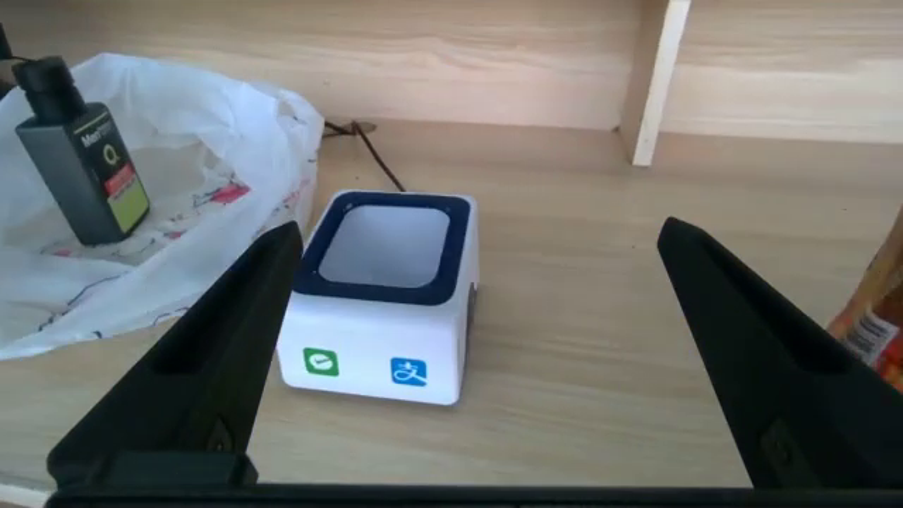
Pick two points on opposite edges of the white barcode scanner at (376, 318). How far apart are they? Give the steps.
Physical size ≈ 12.3 cm
Endpoints: (367, 395), (391, 193)
Size in the image = √((391 − 367)² + (395 − 193)²) = 203 px
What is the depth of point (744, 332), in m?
0.088
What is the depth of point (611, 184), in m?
0.454
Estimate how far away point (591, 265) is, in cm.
35.0
